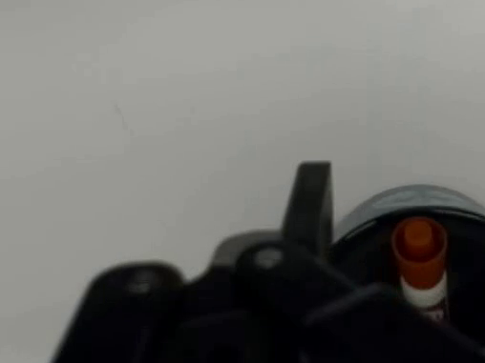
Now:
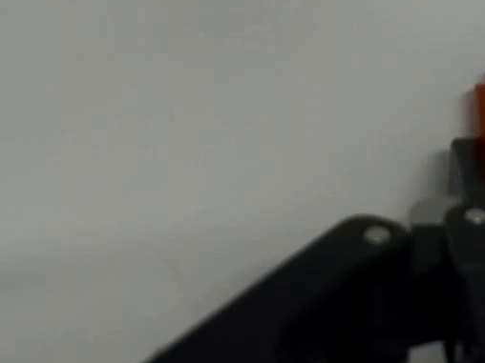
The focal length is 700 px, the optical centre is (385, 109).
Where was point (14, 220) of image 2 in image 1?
out of view
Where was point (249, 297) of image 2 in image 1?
on the gripper
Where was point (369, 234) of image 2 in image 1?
on the gripper
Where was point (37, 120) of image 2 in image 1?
out of view
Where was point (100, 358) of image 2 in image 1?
out of view
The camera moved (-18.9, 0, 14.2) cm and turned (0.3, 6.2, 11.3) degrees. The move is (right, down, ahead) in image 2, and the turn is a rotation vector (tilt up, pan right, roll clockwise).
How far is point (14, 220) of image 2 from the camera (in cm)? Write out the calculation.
Match in image 1: out of view, so can't triangulate
Depth by eye ≈ 17.3 cm
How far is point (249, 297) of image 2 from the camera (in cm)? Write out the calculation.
Match in image 1: it moves with the camera, so can't triangulate
Depth by eye ≈ 10.3 cm
